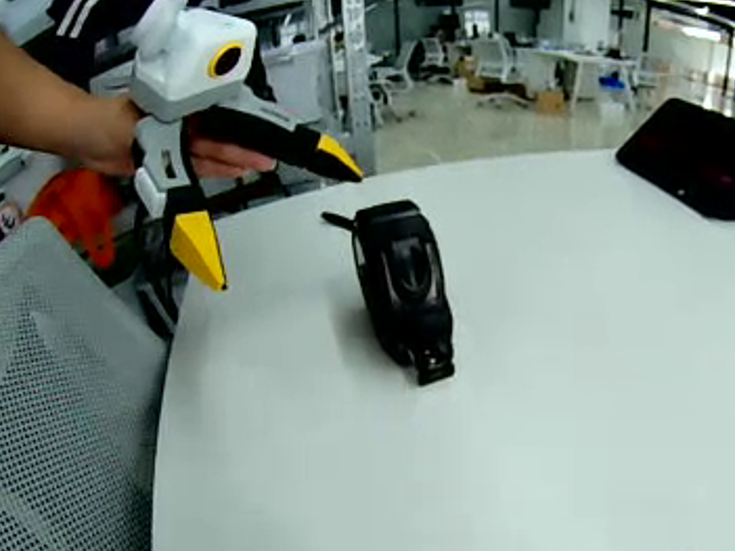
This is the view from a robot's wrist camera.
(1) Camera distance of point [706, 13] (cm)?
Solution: 379.6 cm
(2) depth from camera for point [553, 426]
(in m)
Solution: 0.209 m
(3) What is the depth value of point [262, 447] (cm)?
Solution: 23.3 cm
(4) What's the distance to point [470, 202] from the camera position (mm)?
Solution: 472 mm
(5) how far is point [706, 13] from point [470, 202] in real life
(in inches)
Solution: 247.2 in
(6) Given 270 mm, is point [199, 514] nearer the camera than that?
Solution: yes
